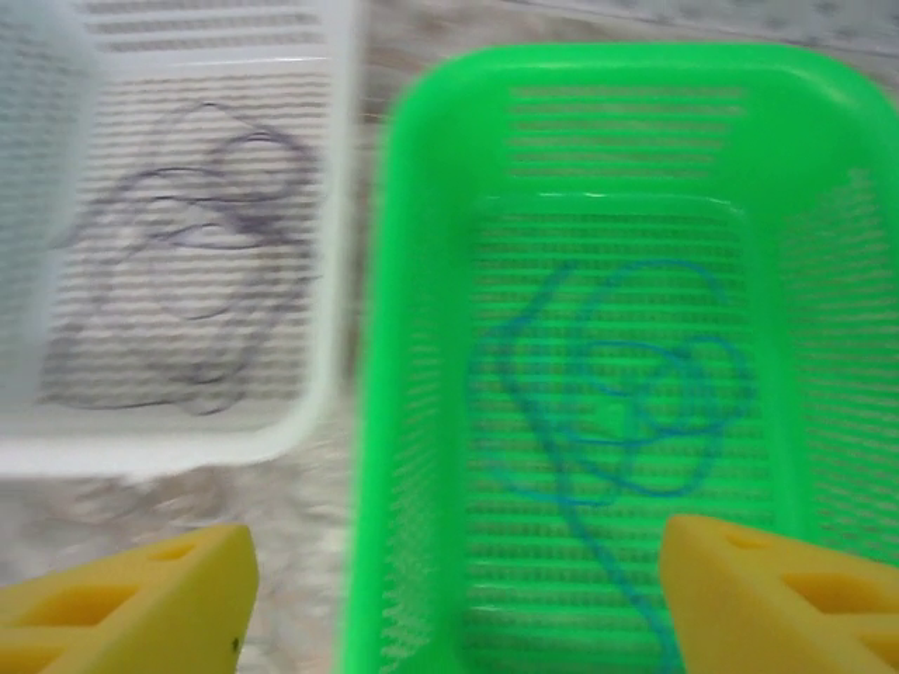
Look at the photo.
Looking at the image, how far left or right of the fingertips is the white basket at column 176, row 139 in cm?
Answer:
left: 20.2 cm
I'd like the distance from the camera to the white basket at column 176, row 139. In cm, please.
Answer:
about 40.0 cm
Would the green basket at column 635, row 302 remain out ahead of the end effector after it moves 60 cm forward? Reply YES or NO.
Answer:
NO
How far left/right must the TCP travel to sit in line with the green basket at column 635, row 302 in cm?
Answer:
right: 11.6 cm
